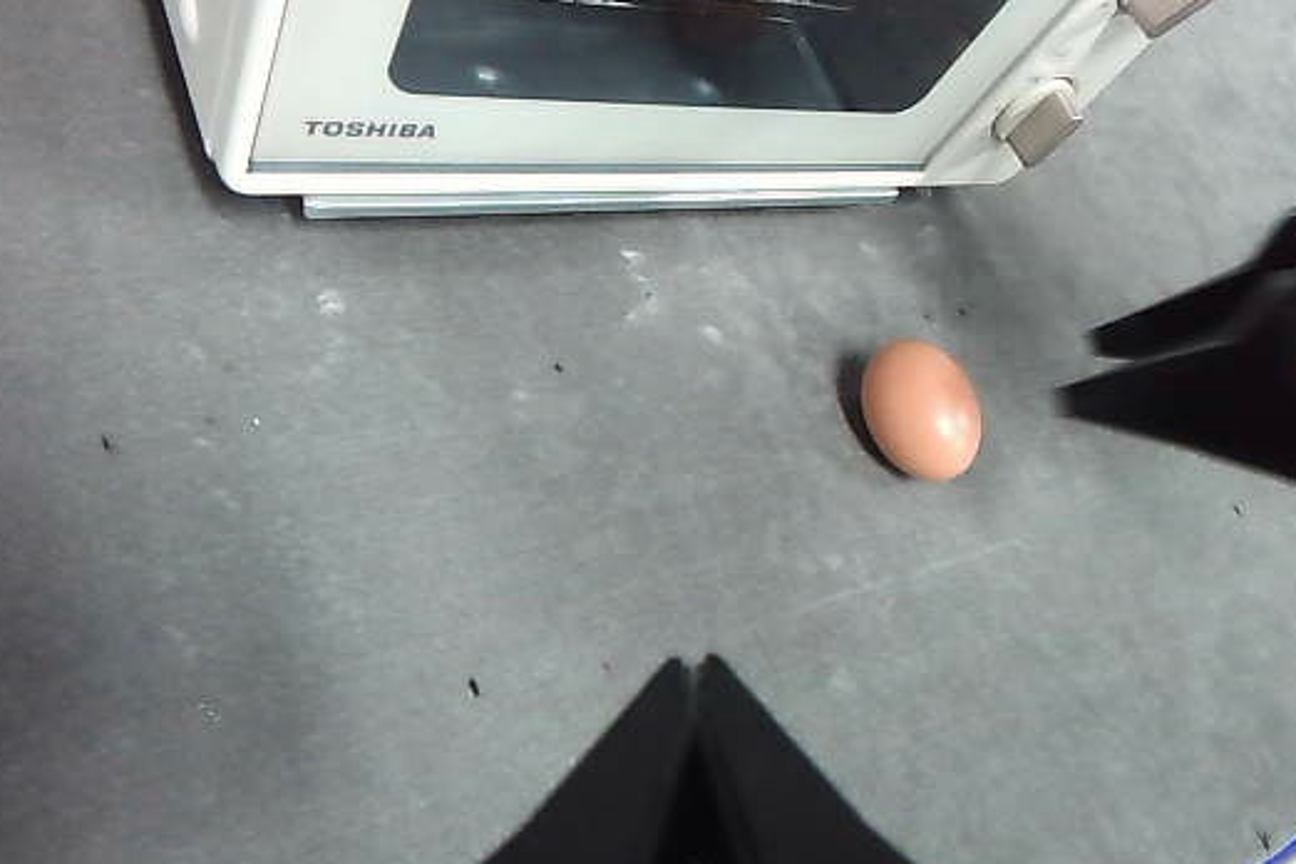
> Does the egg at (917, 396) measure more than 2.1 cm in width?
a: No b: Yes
b
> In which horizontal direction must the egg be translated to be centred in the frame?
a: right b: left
b
